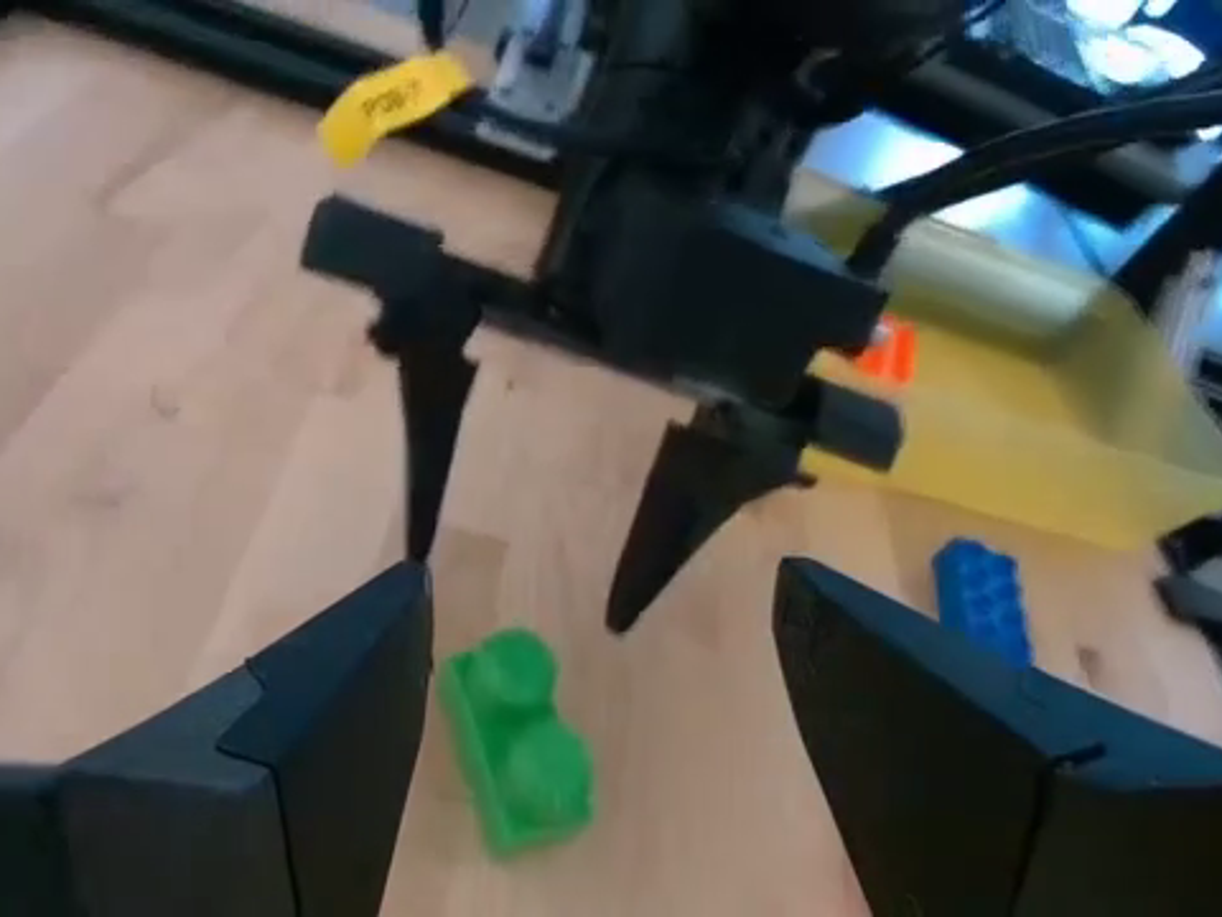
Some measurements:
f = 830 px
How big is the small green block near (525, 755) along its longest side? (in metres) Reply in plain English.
around 0.063 m
